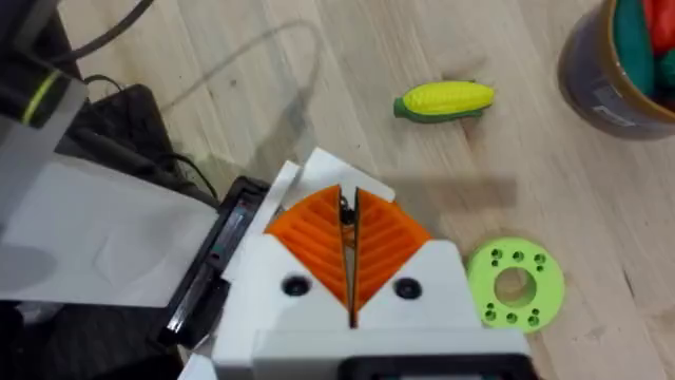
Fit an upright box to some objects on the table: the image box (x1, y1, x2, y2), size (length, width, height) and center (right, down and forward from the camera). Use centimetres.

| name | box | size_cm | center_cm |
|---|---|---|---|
| yellow toy corn | [393, 81, 495, 122] | [8.7, 3.3, 3.5] | [9.6, -7.9, 35.5] |

